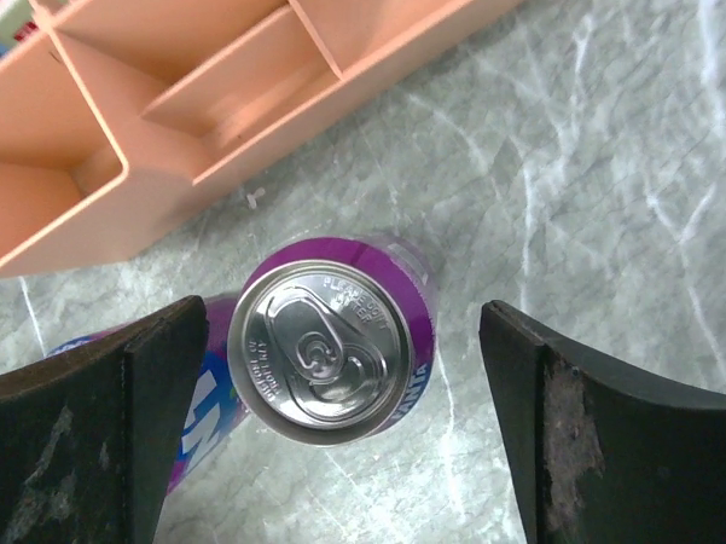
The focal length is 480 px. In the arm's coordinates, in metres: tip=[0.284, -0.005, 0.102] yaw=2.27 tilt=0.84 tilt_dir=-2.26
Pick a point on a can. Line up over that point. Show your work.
Can: pixel (332, 333)
Going straight down, the gripper lands at: (351, 304)
Offset right in the image ≈ -0.002 m
Offset up in the image ≈ -0.005 m
Image right, in the arm's axes = (cos(yaw), sin(yaw)) = (cos(2.27), sin(2.27)) = (-0.644, 0.765)
Image up, in the arm's axes = (-sin(yaw), cos(yaw)) = (-0.765, -0.644)
Move = offset right × image right + offset up × image up = -0.002 × (-0.644, 0.765) + (-0.005) × (-0.765, -0.644) = (0.005, 0.002) m
New position = tip + move = (0.284, -0.005) + (0.005, 0.002) = (0.289, -0.003) m
Length of the move = √(0.005² + 0.002²) = 0.005 m
Lined up before moving (within 0.02 m)? 0.005 < 0.02, so yes
